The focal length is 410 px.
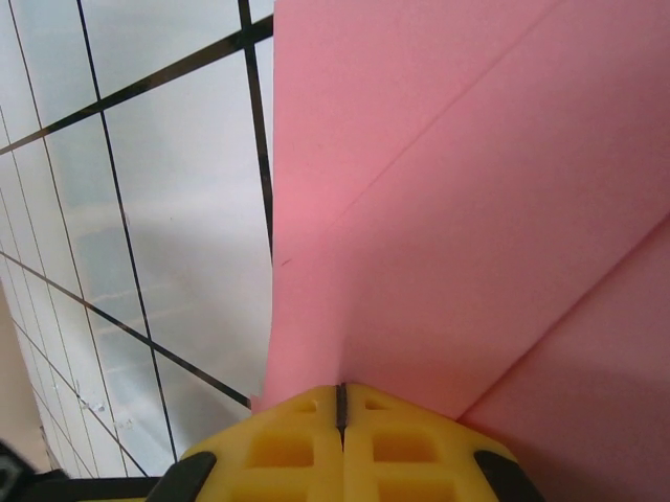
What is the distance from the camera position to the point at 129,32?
5.01 inches

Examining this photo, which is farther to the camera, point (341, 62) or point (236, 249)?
point (236, 249)

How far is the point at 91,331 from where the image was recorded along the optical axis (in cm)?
25.4

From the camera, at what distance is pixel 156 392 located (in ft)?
0.632

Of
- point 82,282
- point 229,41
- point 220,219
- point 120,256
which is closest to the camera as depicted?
point 229,41

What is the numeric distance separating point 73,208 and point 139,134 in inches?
4.22

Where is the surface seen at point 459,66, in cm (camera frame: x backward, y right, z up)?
(-5.9, 1.8, 2.7)

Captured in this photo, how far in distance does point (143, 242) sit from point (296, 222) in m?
0.093

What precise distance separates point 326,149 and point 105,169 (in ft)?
0.428

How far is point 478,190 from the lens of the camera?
0.202ft

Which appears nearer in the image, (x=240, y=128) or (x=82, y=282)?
(x=240, y=128)

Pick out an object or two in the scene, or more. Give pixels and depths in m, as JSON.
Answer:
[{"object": "paper", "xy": [471, 209], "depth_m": 0.063}]

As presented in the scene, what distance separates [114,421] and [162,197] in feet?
0.666

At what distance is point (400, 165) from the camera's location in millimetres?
70

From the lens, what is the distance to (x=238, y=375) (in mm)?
130

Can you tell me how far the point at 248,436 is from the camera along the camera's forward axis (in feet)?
0.224

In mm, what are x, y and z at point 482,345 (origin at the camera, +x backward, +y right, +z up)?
(-67, 24, -15)

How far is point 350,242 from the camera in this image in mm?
82
